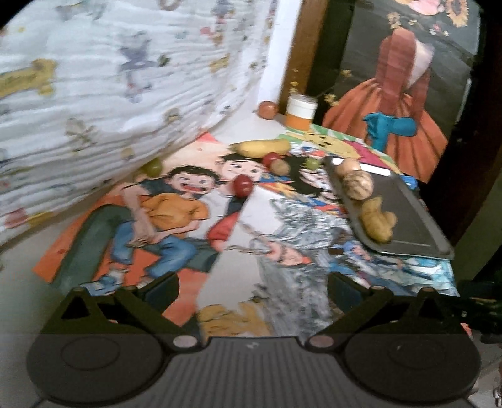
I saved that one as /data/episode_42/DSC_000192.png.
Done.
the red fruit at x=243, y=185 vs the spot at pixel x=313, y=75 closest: red fruit at x=243, y=185
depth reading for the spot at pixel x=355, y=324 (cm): 6.5
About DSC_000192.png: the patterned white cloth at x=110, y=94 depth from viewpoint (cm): 15.5
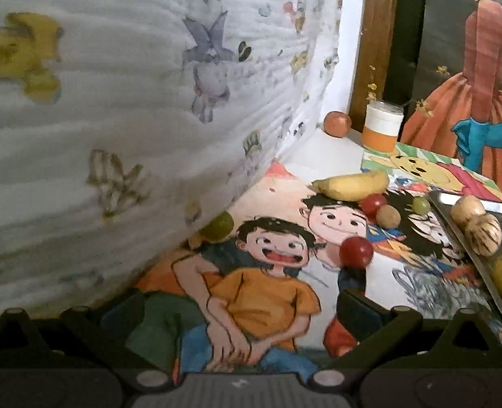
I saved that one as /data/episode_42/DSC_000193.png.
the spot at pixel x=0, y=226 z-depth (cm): 7.3
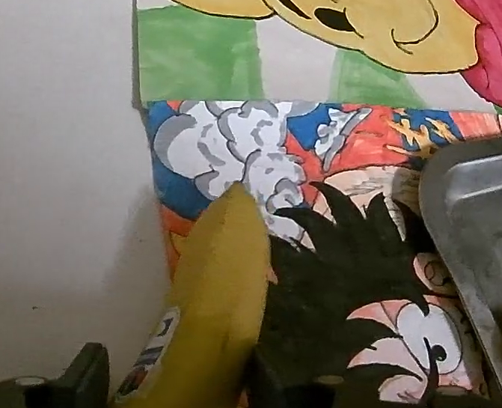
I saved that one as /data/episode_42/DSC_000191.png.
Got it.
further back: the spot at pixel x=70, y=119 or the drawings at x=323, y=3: drawings at x=323, y=3
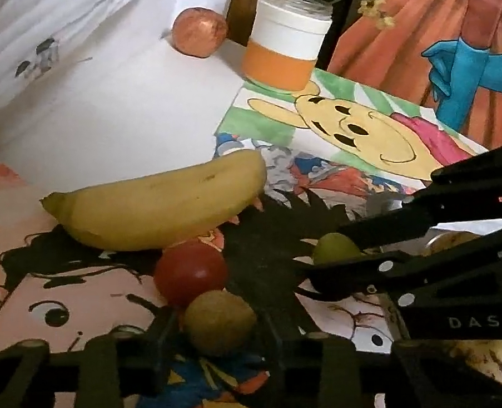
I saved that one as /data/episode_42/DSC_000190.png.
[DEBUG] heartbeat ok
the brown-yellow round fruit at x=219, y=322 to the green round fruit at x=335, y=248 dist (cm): 8.8
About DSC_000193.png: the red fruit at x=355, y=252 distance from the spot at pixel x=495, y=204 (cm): 38.8
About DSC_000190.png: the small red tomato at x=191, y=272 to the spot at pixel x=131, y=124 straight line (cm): 16.6
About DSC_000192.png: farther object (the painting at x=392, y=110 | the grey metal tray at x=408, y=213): painting
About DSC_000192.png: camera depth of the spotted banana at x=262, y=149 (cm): 40.4
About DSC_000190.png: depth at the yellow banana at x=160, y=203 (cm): 19.0
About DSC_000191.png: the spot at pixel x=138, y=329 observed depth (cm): 17.6
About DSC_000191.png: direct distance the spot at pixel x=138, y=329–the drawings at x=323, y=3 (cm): 22.2
